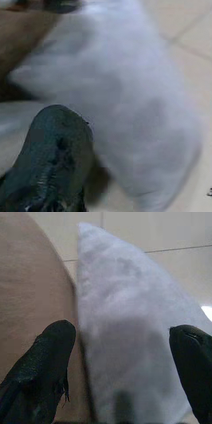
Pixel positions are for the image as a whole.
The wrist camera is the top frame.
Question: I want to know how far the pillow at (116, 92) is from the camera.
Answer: Roughly 493 millimeters.

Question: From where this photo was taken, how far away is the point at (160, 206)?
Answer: About 647 millimeters from the camera.

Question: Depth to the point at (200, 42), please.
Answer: Roughly 931 millimeters.

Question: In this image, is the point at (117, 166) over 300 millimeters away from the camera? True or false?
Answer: true

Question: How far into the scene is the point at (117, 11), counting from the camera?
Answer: Roughly 518 millimeters.

